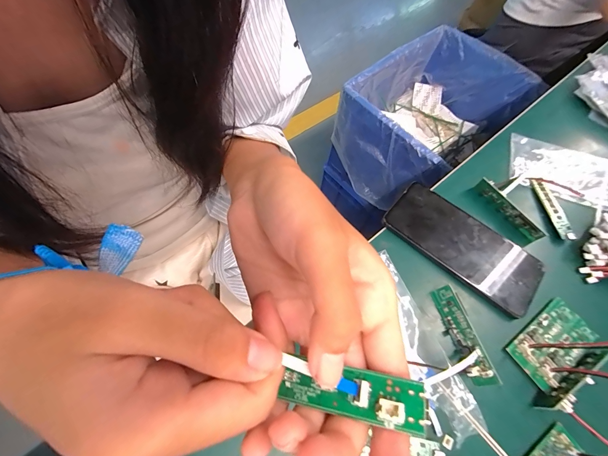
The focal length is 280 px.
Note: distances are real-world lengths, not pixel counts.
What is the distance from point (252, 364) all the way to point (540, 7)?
958 millimetres

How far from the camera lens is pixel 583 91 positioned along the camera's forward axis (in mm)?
390

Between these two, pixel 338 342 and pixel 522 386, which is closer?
pixel 338 342

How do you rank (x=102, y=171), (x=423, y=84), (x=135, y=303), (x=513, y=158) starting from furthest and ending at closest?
(x=423, y=84) > (x=513, y=158) > (x=102, y=171) > (x=135, y=303)

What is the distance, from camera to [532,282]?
27.6 centimetres

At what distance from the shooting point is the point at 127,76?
0.601 feet

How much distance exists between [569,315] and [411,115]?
2.096ft

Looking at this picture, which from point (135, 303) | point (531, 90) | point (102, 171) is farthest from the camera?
point (531, 90)

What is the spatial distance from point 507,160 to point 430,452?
32.8 centimetres

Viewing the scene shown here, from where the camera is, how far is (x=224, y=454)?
0.683 feet

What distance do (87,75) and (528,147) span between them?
462 mm

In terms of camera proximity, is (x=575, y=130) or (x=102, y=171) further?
(x=575, y=130)

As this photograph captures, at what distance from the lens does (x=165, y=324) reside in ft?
0.29

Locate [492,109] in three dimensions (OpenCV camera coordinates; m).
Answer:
(0.490, -0.307, 0.736)

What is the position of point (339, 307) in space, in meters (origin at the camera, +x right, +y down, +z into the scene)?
(0.012, 0.028, 0.099)

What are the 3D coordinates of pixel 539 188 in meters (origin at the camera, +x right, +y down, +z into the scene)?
(0.276, -0.046, 0.332)

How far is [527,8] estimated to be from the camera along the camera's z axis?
2.166 ft

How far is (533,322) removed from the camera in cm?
26.3

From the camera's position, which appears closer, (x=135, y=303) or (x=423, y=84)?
(x=135, y=303)

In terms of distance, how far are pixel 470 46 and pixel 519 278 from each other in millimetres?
689

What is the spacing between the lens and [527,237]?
304mm

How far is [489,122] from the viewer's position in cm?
75.4

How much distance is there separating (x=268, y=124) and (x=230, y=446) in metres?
0.28
